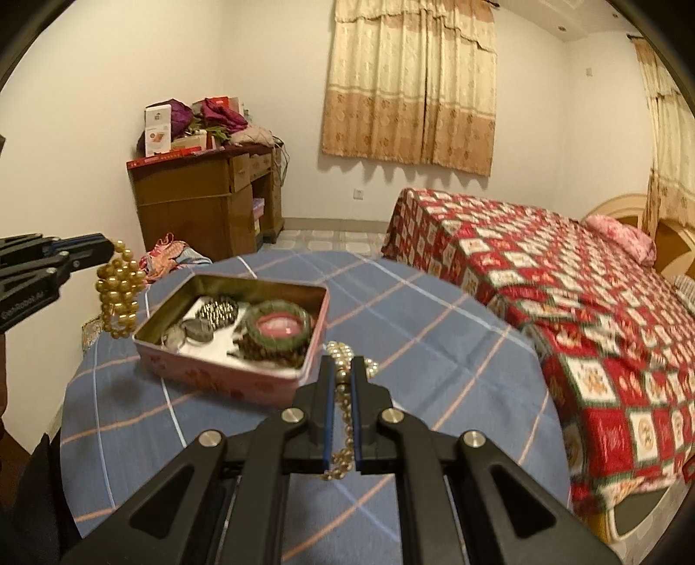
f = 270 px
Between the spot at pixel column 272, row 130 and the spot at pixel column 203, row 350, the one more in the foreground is the spot at pixel column 203, row 350.
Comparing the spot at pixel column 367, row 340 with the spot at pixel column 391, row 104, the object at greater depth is the spot at pixel column 391, row 104.
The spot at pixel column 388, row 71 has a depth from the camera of 1.56 m.
